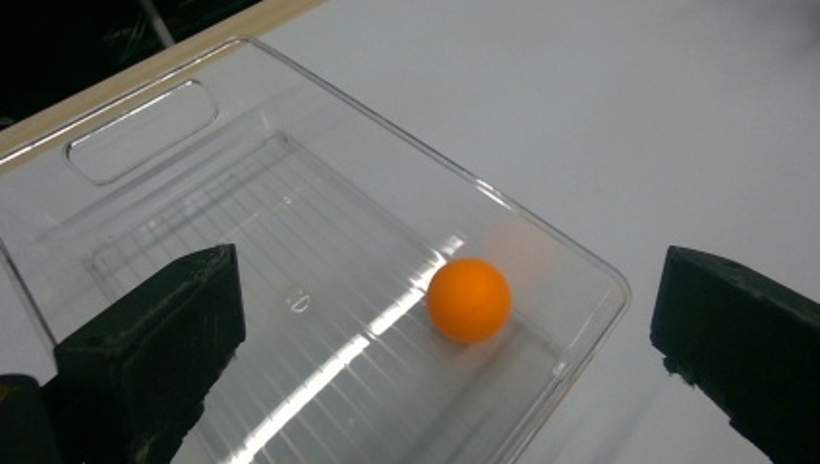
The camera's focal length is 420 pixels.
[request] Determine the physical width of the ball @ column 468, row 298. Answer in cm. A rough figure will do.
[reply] Approximately 4cm.
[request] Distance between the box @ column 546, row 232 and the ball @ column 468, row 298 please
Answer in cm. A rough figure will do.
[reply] approx 9cm
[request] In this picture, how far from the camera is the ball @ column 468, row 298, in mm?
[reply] Looks like 185mm.
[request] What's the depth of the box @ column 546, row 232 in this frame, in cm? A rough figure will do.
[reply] Somewhere near 25cm.
